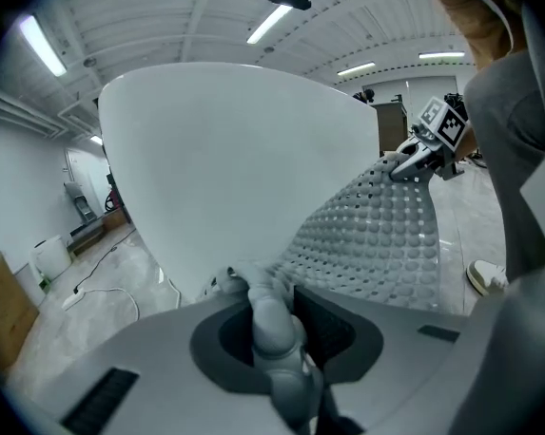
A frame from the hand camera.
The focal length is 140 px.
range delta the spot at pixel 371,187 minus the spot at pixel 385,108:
-73 centimetres
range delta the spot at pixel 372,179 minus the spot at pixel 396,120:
-72 centimetres
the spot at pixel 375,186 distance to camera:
29 centimetres
